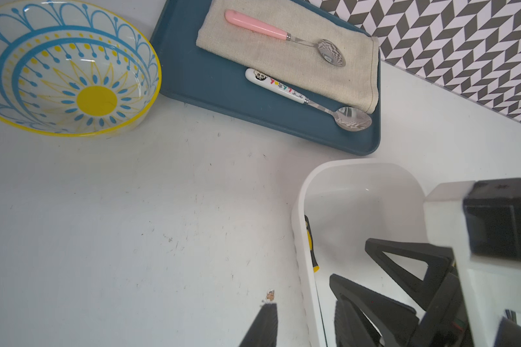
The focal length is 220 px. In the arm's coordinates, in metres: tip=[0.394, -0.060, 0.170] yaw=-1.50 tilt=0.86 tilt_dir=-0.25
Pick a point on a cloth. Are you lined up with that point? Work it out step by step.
Cloth: at (291, 62)
Where the gripper would land, going straight down: (240, 278)
Gap right in the image ≈ 0.053 m
Gap up in the image ≈ 0.280 m
Image right, in the arm's axes = (cos(yaw), sin(yaw)) = (cos(-1.50), sin(-1.50)) = (0.071, -0.997)
Image up, in the arm's axes = (-sin(yaw), cos(yaw)) = (0.997, 0.071)
Move = gap right · image right + gap up · image up = 0.053 · (0.071, -0.997) + 0.280 · (0.997, 0.071) = (0.283, -0.033) m
New position = tip + move = (0.394, -0.060) + (0.283, -0.033) = (0.677, -0.093) m
Distance to move = √(0.283² + (-0.033)²) = 0.285 m
Lined up (within 0.02 m)? 0.285 ≥ 0.02, so no
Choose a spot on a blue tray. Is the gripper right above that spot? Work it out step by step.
Blue tray: at (204, 80)
Where the gripper would land, going straight down: (240, 278)
Gap right in the image ≈ -0.063 m
Gap up in the image ≈ 0.228 m
Image right, in the arm's axes = (cos(yaw), sin(yaw)) = (cos(-1.50), sin(-1.50)) = (0.071, -0.997)
Image up, in the arm's axes = (-sin(yaw), cos(yaw)) = (0.997, 0.071)
Move = gap right · image right + gap up · image up = -0.063 · (0.071, -0.997) + 0.228 · (0.997, 0.071) = (0.223, 0.079) m
New position = tip + move = (0.394, -0.060) + (0.223, 0.079) = (0.617, 0.019) m
Distance to move = √(0.223² + 0.079²) = 0.237 m
Lined up (within 0.02 m)? 0.237 ≥ 0.02, so no
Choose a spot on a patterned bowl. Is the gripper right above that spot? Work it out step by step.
Patterned bowl: at (64, 67)
Where the gripper would land, going straight down: (240, 278)
Gap right in the image ≈ -0.197 m
Gap up in the image ≈ 0.197 m
Image right, in the arm's axes = (cos(yaw), sin(yaw)) = (cos(-1.50), sin(-1.50)) = (0.071, -0.997)
Image up, in the arm's axes = (-sin(yaw), cos(yaw)) = (0.997, 0.071)
Move = gap right · image right + gap up · image up = -0.197 · (0.071, -0.997) + 0.197 · (0.997, 0.071) = (0.182, 0.210) m
New position = tip + move = (0.394, -0.060) + (0.182, 0.210) = (0.576, 0.150) m
Distance to move = √(0.182² + 0.210²) = 0.278 m
Lined up (within 0.02 m)? 0.278 ≥ 0.02, so no
